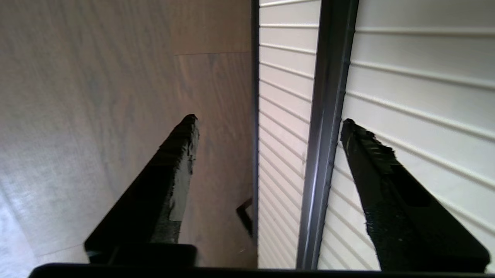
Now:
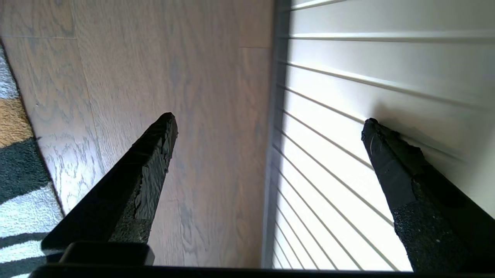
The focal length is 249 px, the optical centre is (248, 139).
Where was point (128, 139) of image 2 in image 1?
[44, 176]
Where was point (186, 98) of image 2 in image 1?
[115, 120]
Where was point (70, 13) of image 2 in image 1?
out of view
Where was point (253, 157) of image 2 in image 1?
[207, 177]
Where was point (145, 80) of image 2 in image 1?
[55, 104]
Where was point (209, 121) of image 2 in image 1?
[148, 143]
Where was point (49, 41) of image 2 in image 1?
out of view
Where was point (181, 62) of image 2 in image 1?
[101, 78]
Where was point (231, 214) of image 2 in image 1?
[188, 239]
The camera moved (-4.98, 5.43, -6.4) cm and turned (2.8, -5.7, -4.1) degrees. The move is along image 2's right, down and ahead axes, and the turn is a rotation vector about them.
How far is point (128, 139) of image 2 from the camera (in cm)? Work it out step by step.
In image 1: (44, 176)
Lens distortion: small
Corrected for the turn = (44, 176) rotated by (-2.8, 5.7, 4.1) degrees = (79, 172)
Shift in x = 79 - 128 = -49 px
Pixels from centre = 79 - 248 = -169 px
Depth = (focal length * move right - pixels from centre * move ahead) / shift = (249 * (-4.98) - (-169) * (-6.4)) / (-49) = (-1240.02 - 1081.6) / (-49) = -2321.62 / (-49) = 47.4 cm
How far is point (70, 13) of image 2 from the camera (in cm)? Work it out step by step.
In image 1: out of view, so can't triangulate
Depth by eye ≈ 37.0 cm
